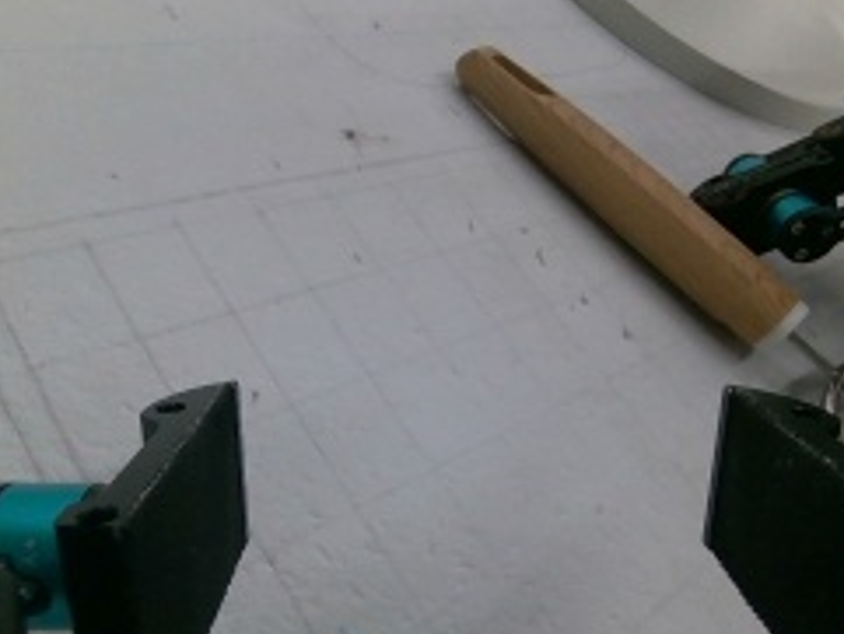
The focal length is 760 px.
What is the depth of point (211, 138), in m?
0.180
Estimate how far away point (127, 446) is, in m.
0.131
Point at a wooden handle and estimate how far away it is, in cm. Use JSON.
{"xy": [649, 215], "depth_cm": 21.0}
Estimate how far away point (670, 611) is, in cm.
15.8
